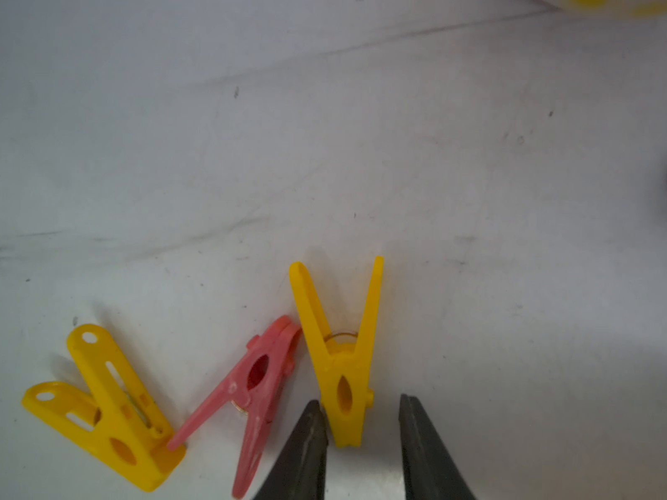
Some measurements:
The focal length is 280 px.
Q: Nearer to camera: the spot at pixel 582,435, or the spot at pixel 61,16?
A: the spot at pixel 582,435
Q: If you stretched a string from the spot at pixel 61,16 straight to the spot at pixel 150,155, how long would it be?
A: around 5.7 centimetres
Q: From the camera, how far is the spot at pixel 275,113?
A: around 9.7 centimetres
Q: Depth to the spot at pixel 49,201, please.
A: around 10.8 centimetres
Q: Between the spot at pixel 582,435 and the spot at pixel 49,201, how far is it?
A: around 19.8 centimetres
